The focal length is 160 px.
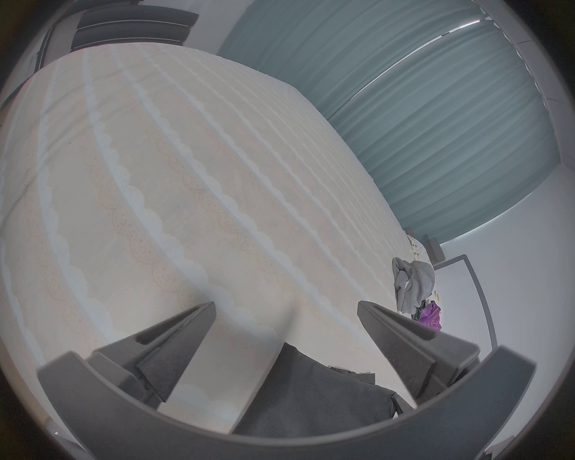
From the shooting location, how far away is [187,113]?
0.170m

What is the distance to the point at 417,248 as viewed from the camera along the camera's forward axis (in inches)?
39.61

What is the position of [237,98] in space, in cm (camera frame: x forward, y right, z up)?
(27.8, -11.1, 29.7)

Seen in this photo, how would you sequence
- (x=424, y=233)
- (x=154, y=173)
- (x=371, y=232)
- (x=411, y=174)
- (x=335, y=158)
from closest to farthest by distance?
1. (x=154, y=173)
2. (x=371, y=232)
3. (x=335, y=158)
4. (x=411, y=174)
5. (x=424, y=233)

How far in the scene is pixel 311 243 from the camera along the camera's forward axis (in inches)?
8.84

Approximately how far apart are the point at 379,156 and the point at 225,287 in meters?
1.528

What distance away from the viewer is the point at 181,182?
13.4 centimetres

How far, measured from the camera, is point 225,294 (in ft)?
0.400

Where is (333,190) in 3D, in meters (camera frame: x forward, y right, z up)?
(0.366, 0.114, 0.098)

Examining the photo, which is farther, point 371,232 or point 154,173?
point 371,232

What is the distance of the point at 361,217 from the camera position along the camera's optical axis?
42.9 cm

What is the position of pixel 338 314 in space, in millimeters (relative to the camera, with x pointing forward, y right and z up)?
(200, 74, -121)

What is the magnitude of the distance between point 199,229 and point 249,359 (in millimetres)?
123

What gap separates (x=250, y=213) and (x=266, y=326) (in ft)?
0.396

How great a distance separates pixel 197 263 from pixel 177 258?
0.65 inches

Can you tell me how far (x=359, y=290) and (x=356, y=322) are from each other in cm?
6.3

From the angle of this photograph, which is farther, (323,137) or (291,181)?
(323,137)

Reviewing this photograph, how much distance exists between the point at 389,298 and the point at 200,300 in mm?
436

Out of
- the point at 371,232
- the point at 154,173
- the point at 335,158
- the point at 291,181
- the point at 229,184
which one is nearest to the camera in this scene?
the point at 154,173

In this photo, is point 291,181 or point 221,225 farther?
point 291,181

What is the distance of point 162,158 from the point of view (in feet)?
0.418

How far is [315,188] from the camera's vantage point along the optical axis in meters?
0.309

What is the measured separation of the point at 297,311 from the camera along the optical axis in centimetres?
16.0
